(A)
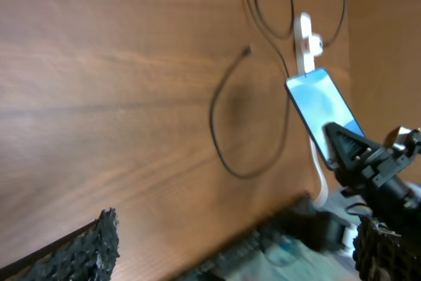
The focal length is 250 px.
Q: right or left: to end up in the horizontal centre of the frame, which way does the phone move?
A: left
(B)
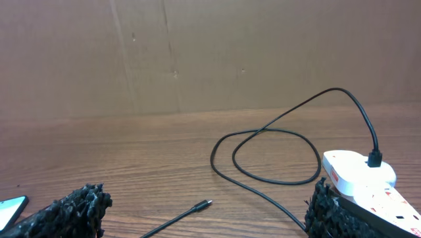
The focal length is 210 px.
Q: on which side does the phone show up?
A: left
